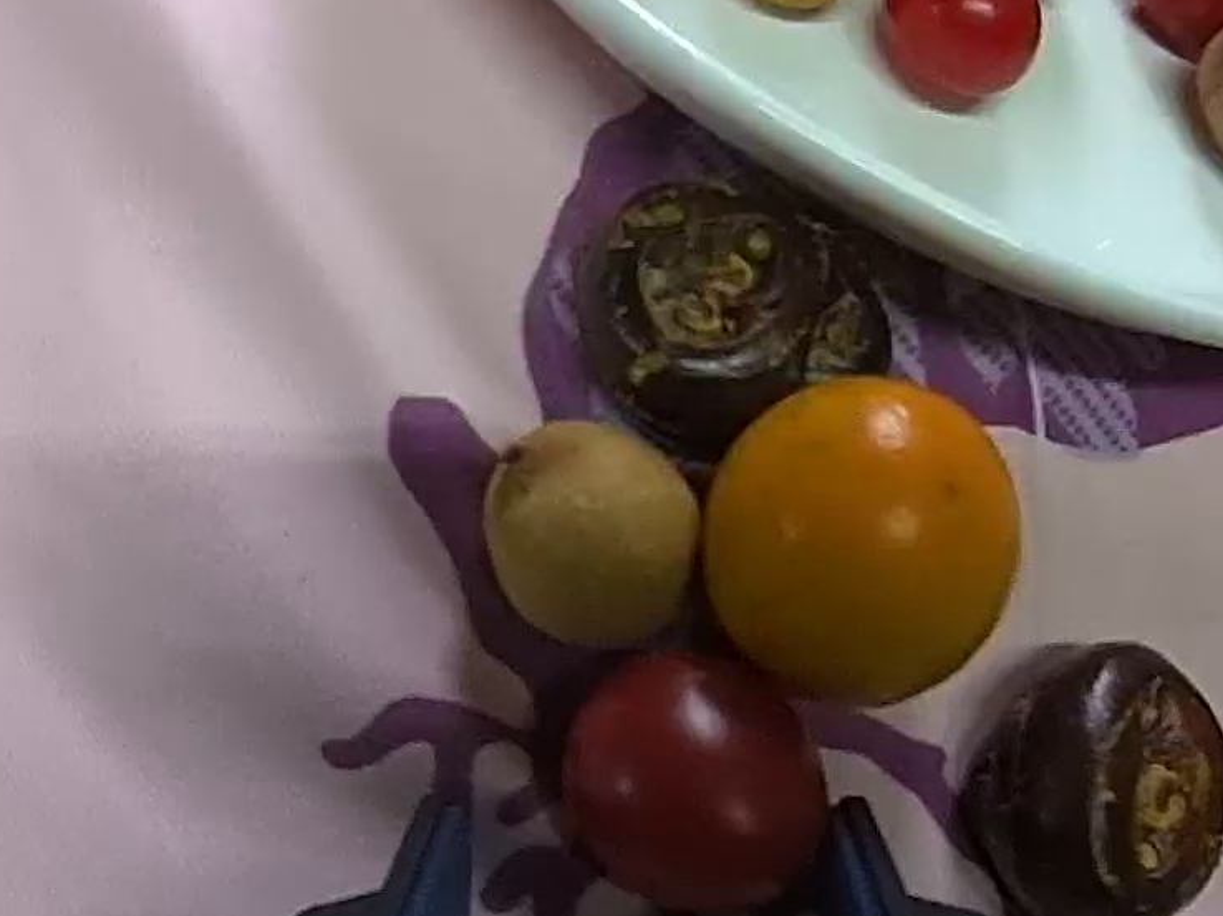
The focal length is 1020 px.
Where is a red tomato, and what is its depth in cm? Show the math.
Position in the image: (693, 777)
Endpoints: (584, 704), (805, 870)
Size in pixels = √((805 - 584)² + (870 - 704)²) = 276 px
True size ≈ 3.3 cm
Distance = focal length × true size / size in pixels = 1020 × 3.3 / 276 = 12.2 cm
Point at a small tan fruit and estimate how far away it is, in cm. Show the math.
Position in the image: (590, 534)
Endpoints: (570, 645), (607, 426)
Size in pixels = √((607 - 570)² + (645 - 426)²) = 222 px
True size ≈ 2.7 cm
Distance = focal length × true size / size in pixels = 1020 × 2.7 / 222 = 12.4 cm
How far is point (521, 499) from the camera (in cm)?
12.0
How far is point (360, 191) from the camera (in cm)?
14.5
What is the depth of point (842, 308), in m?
0.134
